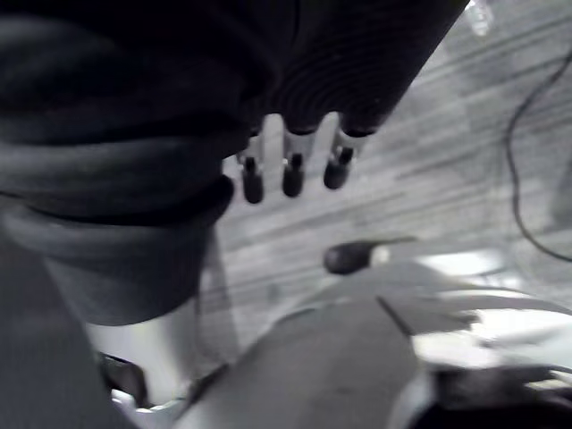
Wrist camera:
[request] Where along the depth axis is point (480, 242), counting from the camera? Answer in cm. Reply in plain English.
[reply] The estimated depth of point (480, 242) from the camera is 45.5 centimeters.
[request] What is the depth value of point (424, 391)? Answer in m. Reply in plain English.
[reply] From the lens, point (424, 391) is about 0.079 meters away.
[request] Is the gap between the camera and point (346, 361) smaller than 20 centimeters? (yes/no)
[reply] yes
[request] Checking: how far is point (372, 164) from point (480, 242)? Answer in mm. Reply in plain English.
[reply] Point (480, 242) lies at a distance from point (372, 164) of about 225 millimeters.
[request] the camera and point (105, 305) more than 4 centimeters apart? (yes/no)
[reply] yes
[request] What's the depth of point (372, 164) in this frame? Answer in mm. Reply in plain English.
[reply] The camera is separated from point (372, 164) by 510 millimeters.
